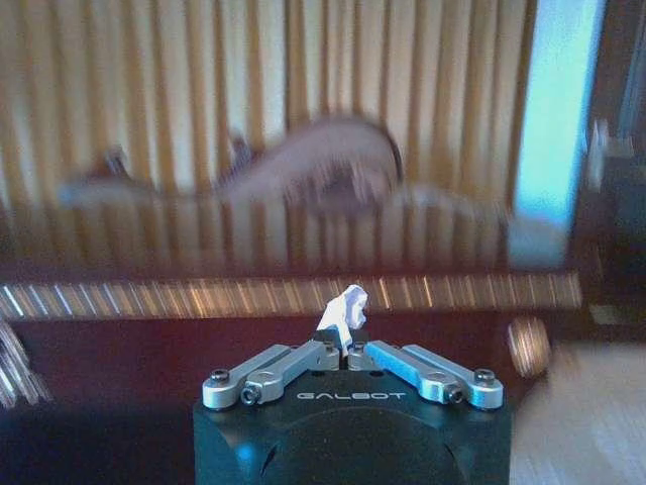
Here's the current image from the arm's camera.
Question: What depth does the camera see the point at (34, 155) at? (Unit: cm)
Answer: 232 cm

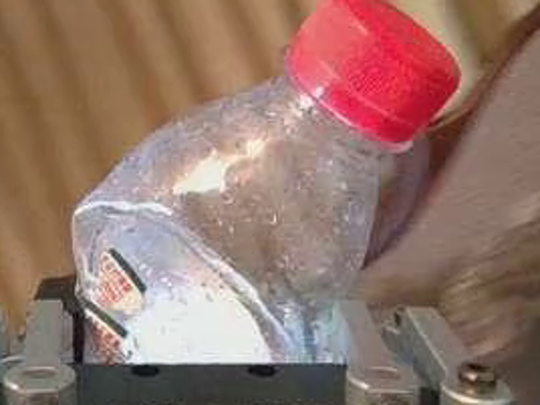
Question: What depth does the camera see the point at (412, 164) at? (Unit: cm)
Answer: 168 cm

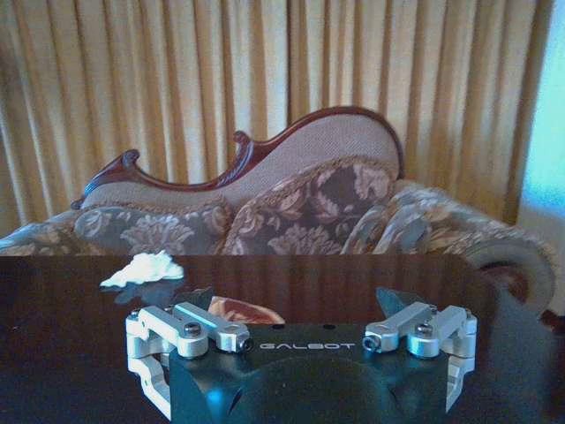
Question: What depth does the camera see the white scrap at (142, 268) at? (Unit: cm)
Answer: 52 cm

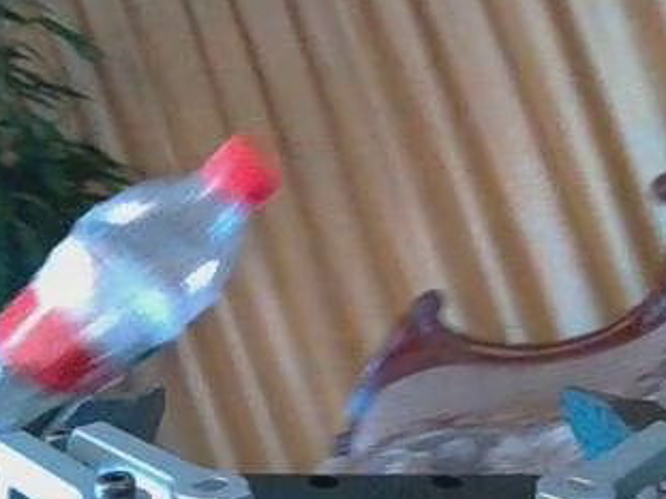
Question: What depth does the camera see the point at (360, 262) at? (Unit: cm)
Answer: 253 cm

